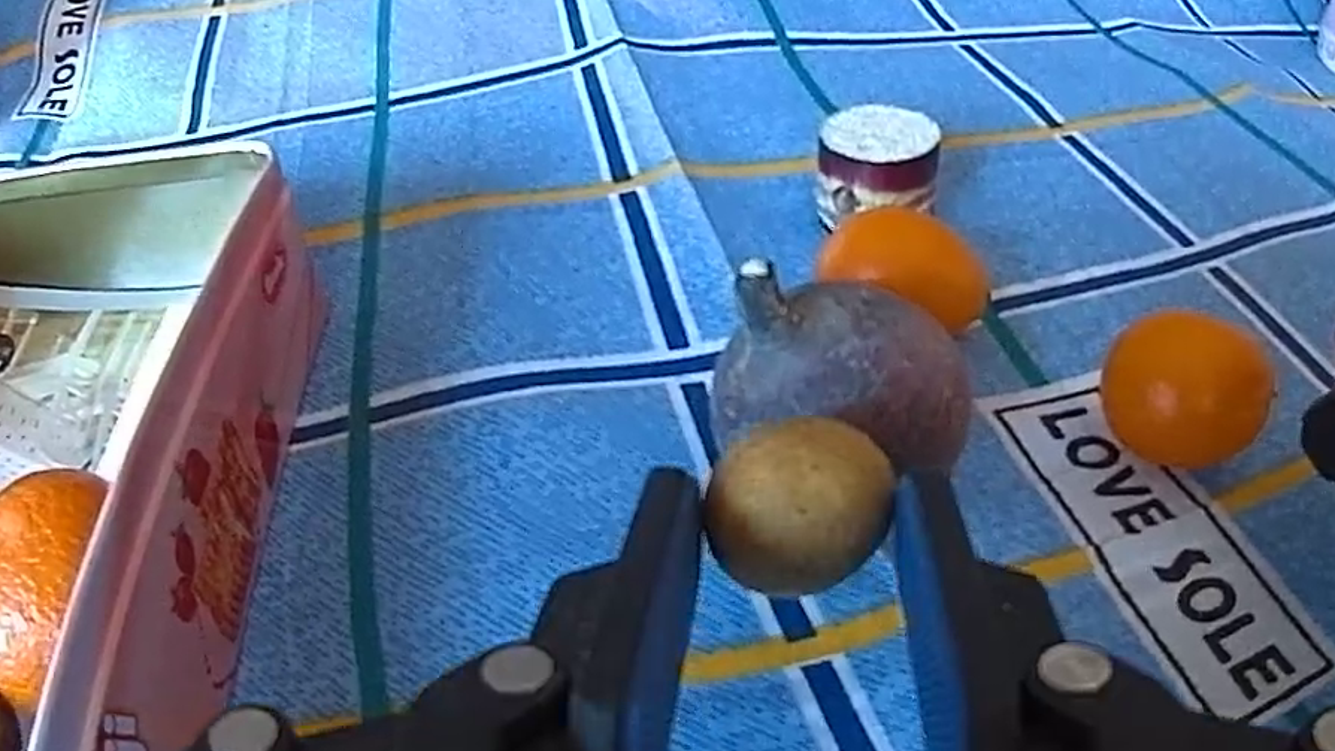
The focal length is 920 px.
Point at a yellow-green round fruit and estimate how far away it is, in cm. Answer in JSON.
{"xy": [801, 494], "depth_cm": 11.6}
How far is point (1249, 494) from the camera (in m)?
0.182
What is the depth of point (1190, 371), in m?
0.180
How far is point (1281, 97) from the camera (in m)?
0.351
